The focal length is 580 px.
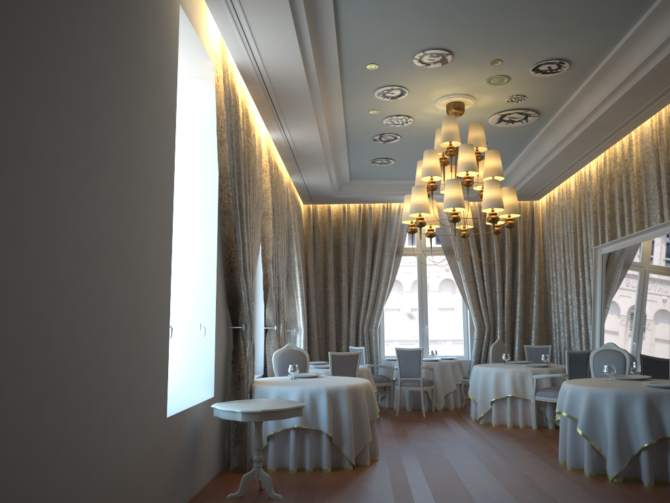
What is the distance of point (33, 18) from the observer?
2621 mm

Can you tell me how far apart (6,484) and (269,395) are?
147 inches

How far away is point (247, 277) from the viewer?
20.5 ft

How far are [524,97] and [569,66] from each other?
889mm

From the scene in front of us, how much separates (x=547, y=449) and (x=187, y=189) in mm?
5050

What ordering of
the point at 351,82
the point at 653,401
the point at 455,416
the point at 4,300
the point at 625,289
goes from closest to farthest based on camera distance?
1. the point at 4,300
2. the point at 653,401
3. the point at 351,82
4. the point at 625,289
5. the point at 455,416

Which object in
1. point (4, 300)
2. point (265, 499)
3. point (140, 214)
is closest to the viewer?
point (4, 300)

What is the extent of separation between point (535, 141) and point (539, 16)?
370 centimetres

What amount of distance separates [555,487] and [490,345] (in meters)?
6.69

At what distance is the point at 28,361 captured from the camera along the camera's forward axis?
2.54 metres

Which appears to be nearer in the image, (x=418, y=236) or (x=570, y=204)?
(x=570, y=204)

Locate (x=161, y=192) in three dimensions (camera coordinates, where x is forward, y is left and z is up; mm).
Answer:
(4254, 1274, 429)

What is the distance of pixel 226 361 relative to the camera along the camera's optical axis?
6.18 meters

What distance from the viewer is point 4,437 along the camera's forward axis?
7.77ft

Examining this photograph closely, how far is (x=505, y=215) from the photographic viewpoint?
7.24 m

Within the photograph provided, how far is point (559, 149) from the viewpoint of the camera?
8818 millimetres

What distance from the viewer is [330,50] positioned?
6.01m

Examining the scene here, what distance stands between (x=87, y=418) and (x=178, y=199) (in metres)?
3.22

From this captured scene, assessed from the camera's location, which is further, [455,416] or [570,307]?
[570,307]

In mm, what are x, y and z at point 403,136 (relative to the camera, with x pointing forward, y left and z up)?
(8854, -1043, 1752)

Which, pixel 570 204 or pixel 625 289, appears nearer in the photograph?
pixel 625 289

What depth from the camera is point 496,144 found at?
30.4ft

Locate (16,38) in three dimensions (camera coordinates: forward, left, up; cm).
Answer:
(249, 137, 91)
